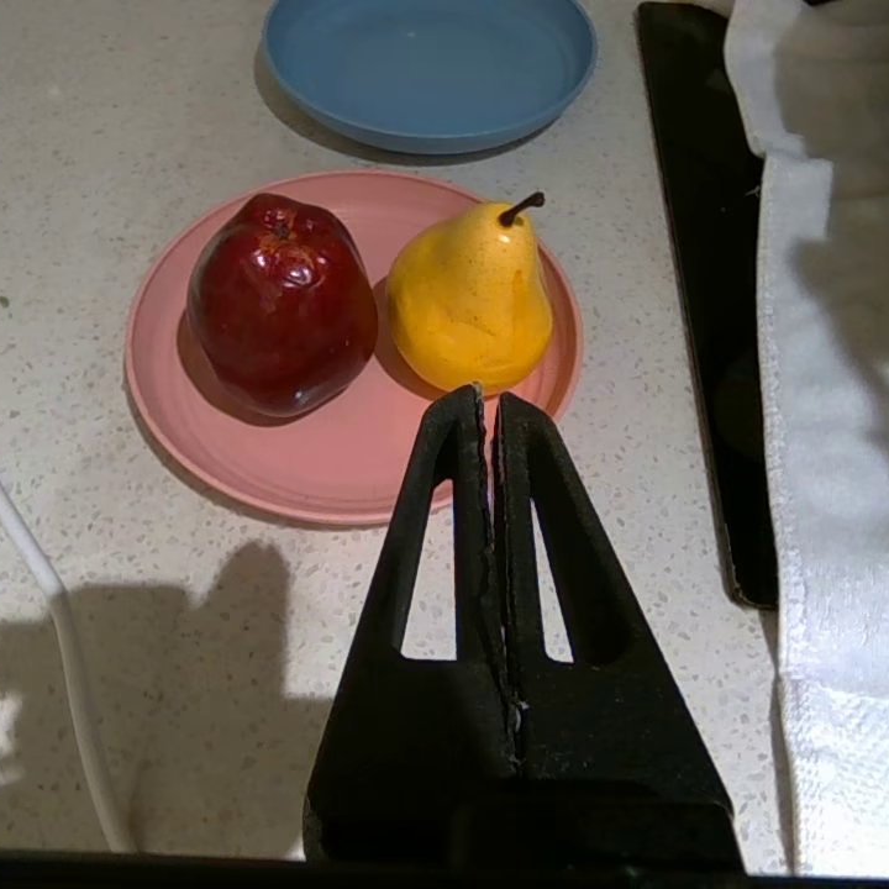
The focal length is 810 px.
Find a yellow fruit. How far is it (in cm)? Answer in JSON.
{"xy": [466, 288], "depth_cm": 30.7}
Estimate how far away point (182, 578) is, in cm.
31.4
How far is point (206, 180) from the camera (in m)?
0.438
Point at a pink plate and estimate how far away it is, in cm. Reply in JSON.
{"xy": [313, 471], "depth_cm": 33.5}
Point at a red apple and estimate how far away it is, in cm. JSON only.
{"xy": [279, 313], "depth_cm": 28.8}
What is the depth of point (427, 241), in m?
0.318
